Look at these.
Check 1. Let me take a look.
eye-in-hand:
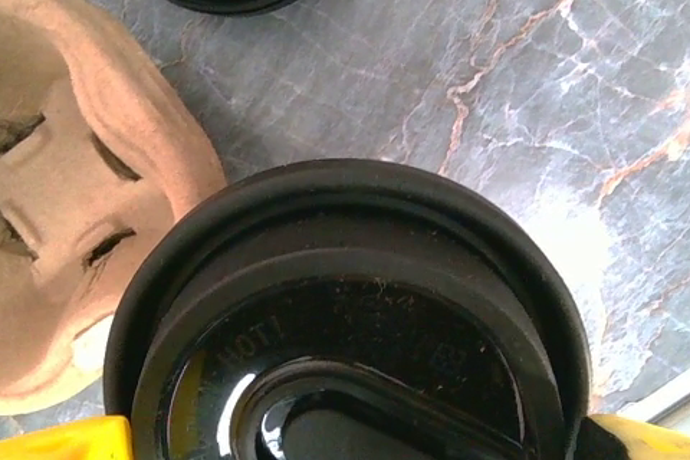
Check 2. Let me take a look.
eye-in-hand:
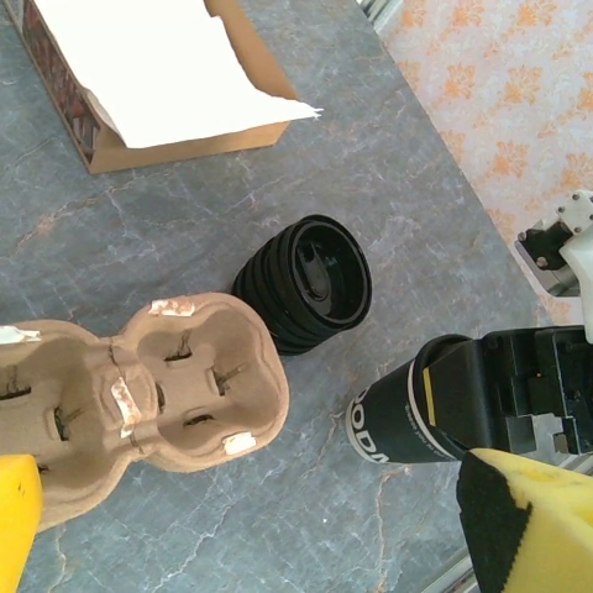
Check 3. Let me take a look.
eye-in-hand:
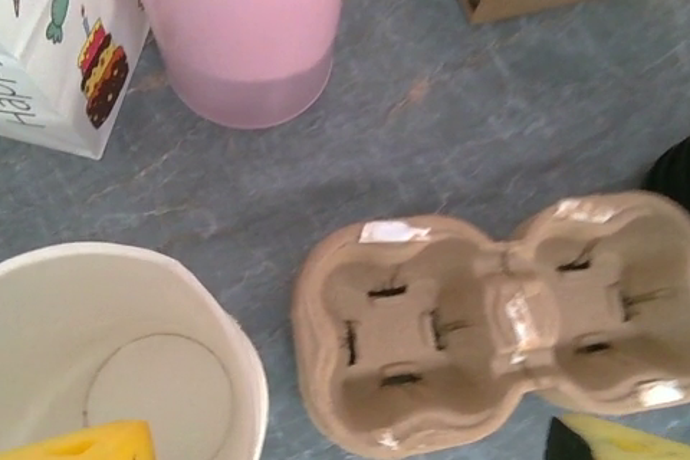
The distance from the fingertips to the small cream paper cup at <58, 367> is 15.6 centimeters.
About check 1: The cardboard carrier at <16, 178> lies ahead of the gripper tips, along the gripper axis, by 10.6 centimeters.
